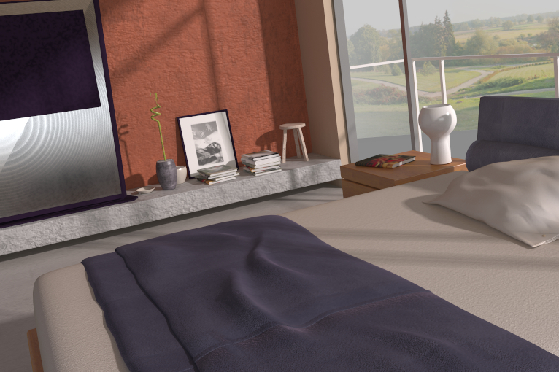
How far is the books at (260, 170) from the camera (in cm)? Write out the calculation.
Edges: (243, 170), (280, 167)
Actual size: about 32.8 cm
Size in the image = sqrt((280 - 243)^2 + (170 - 167)^2) = 37 px
Focal length: about 650 px
Distance from the camera = focal length * actual size / size in the image = 650 * 32.8 / 37 = 576.2 cm
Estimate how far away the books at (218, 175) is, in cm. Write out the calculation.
Edges: (195, 176), (237, 174)
Actual size: about 35.9 cm
Size in the image = sqrt((237 - 195)^2 + (176 - 174)^2) = 42 px
Distance from the camera = focal length * actual size / size in the image = 650 * 35.9 / 42 = 555.6 cm
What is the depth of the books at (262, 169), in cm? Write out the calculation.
Edges: (244, 170), (280, 166)
Actual size: about 31.7 cm
Size in the image = sqrt((280 - 244)^2 + (170 - 166)^2) = 36 px
Distance from the camera = focal length * actual size / size in the image = 650 * 31.7 / 36 = 572.4 cm
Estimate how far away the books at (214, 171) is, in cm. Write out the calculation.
Edges: (200, 173), (235, 167)
Actual size: about 30.0 cm
Size in the image = sqrt((235 - 200)^2 + (173 - 167)^2) = 36 px
Distance from the camera = focal length * actual size / size in the image = 650 * 30.0 / 36 = 541.7 cm
